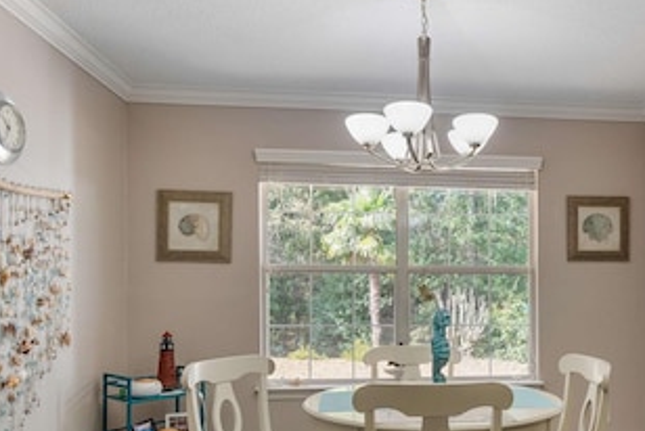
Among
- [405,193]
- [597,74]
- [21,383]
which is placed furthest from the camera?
[405,193]

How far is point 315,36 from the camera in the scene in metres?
3.18

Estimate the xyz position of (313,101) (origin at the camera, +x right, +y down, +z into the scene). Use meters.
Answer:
(-0.02, -0.69, 4.02)

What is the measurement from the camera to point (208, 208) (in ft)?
13.1

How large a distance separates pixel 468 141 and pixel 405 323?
5.67ft

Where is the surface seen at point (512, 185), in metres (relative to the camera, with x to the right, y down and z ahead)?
(1.24, -0.20, 3.88)

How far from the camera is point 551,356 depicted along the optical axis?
3703 millimetres

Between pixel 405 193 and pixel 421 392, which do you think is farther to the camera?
pixel 405 193

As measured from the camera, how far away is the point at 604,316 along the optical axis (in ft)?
12.2

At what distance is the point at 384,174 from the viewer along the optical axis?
394 cm

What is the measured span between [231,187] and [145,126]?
24.2 inches

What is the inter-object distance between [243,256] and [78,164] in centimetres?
101

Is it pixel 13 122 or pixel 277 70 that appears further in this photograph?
pixel 277 70

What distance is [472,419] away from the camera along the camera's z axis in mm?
2099

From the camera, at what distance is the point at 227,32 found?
322cm

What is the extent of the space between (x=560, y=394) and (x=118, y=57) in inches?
128

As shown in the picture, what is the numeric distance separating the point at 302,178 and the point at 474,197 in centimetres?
111

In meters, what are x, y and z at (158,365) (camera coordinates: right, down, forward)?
(-0.96, 0.92, 3.90)

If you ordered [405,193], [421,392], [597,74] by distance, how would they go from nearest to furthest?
[421,392] → [597,74] → [405,193]

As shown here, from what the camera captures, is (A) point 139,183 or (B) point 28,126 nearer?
(B) point 28,126

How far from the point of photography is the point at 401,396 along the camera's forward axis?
72.5 inches

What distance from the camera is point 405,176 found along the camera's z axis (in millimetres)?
3973

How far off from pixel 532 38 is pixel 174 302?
256 centimetres
